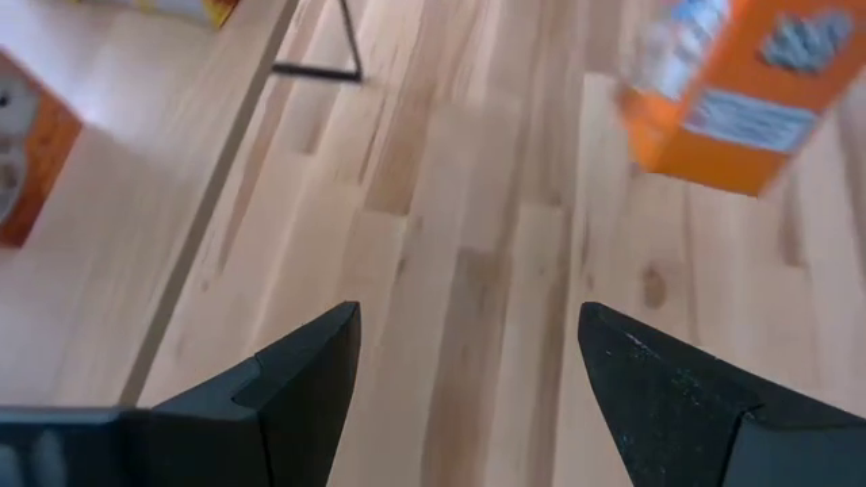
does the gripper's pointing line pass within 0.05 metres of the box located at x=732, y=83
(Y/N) N
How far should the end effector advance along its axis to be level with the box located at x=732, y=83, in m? 0.044
